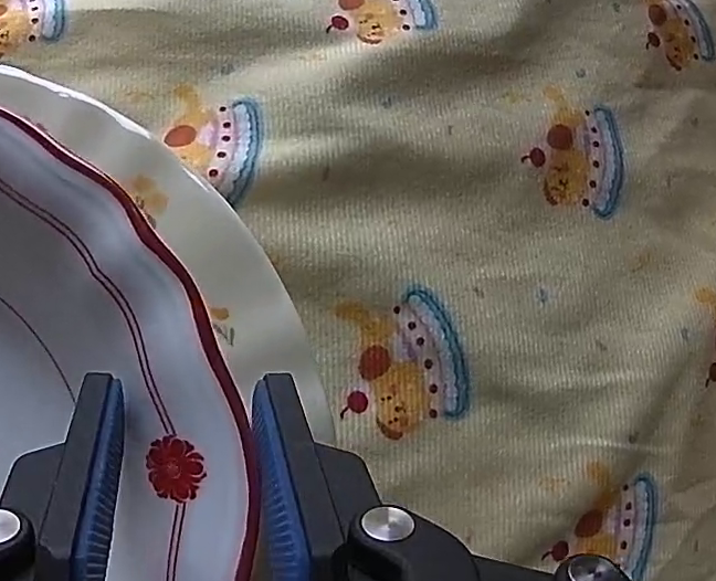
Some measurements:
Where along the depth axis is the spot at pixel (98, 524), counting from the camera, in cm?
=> Its depth is about 7.9 cm.
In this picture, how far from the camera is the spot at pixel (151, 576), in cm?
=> About 10.5 cm from the camera.
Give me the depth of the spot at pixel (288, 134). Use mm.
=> Maybe 188 mm.
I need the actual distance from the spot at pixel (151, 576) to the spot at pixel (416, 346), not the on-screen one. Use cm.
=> Somewhere around 9.8 cm.
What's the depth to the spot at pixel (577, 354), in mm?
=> Somewhere near 191 mm.
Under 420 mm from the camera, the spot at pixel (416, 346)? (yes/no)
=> yes
